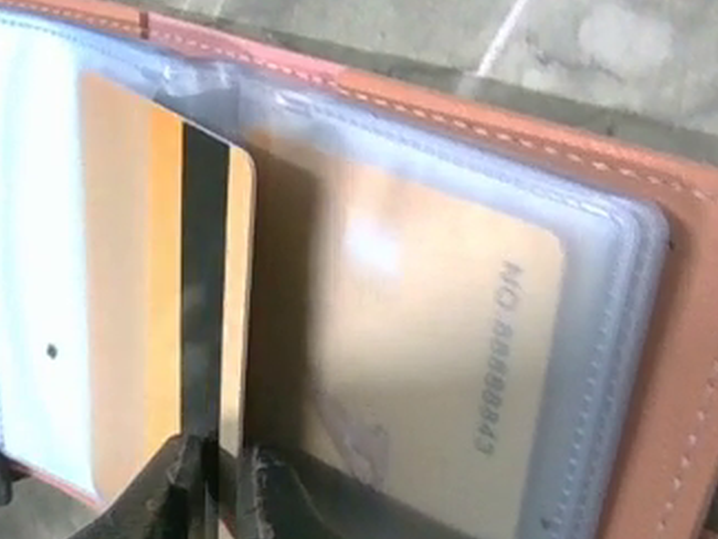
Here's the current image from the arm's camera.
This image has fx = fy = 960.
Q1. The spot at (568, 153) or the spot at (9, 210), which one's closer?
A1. The spot at (568, 153).

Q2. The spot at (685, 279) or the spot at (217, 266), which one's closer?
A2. The spot at (685, 279).

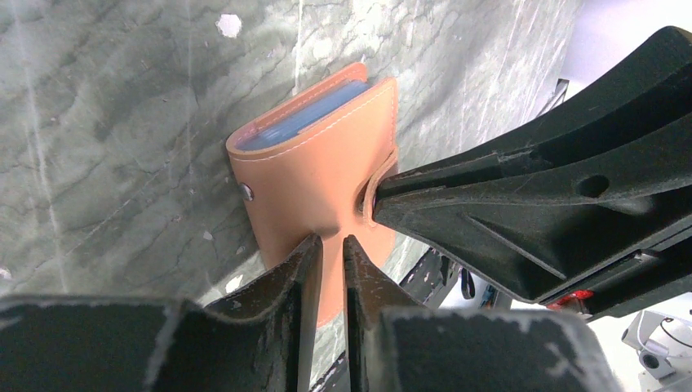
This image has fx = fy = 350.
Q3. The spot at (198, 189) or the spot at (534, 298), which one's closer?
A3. The spot at (198, 189).

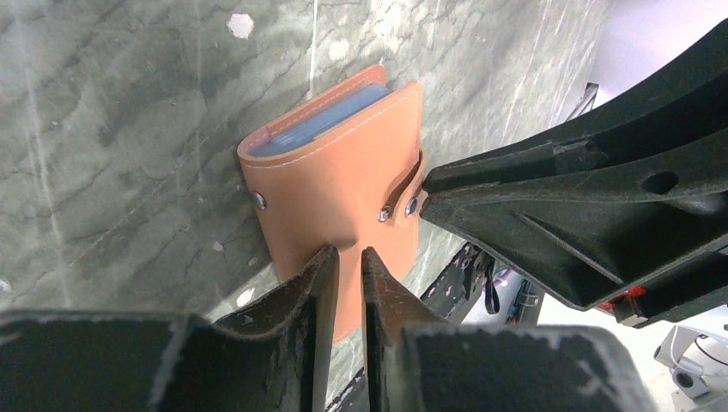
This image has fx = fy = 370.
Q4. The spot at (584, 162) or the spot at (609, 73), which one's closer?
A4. The spot at (584, 162).

